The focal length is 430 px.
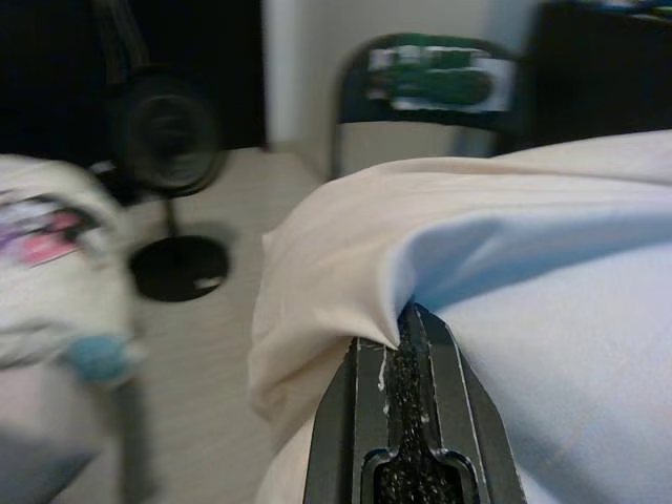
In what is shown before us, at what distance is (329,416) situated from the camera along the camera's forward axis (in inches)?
2.83

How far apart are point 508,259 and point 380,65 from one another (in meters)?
0.85

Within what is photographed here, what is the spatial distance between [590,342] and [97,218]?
35.83 inches

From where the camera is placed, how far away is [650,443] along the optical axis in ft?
0.26

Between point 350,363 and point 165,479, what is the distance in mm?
927

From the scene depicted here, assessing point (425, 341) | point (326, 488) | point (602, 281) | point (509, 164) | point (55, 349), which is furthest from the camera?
point (55, 349)

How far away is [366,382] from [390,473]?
0.054 ft

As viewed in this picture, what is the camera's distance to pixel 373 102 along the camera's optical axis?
0.89 metres

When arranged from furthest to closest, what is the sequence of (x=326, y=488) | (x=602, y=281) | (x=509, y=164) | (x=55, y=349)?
(x=55, y=349) > (x=509, y=164) > (x=602, y=281) > (x=326, y=488)

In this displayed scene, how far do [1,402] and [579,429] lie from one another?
613 mm

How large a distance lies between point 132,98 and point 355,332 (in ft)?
3.62

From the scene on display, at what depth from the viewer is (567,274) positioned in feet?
0.35

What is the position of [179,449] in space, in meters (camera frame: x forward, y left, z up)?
(0.873, 0.332, -0.403)

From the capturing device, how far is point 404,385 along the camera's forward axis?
0.08 metres

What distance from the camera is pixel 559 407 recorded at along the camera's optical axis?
0.270ft

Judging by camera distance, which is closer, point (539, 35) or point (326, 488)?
point (326, 488)

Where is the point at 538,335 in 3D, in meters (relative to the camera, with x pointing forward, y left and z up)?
(0.094, -0.043, -0.018)

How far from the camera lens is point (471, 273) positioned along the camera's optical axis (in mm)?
103

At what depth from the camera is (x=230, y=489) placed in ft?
2.71

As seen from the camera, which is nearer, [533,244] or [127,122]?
[533,244]

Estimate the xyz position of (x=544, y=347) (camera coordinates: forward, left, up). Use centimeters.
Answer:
(9.2, -4.4, -2.0)

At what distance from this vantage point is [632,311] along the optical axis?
9.8cm

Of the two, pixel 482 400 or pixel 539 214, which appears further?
pixel 539 214
